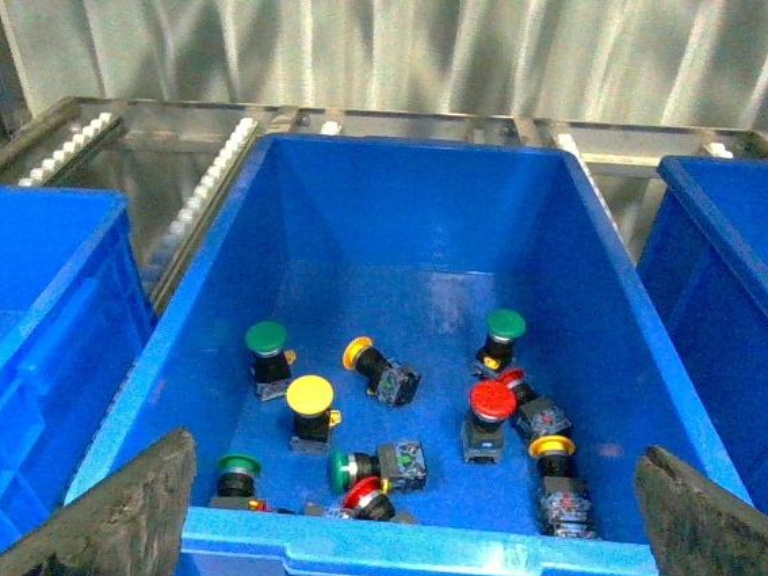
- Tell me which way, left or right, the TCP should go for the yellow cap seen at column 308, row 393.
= left
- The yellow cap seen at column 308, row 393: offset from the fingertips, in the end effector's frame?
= Left by 54 millimeters / down by 200 millimeters / forward by 287 millimeters.
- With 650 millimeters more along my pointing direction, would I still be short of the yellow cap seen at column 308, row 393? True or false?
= False.
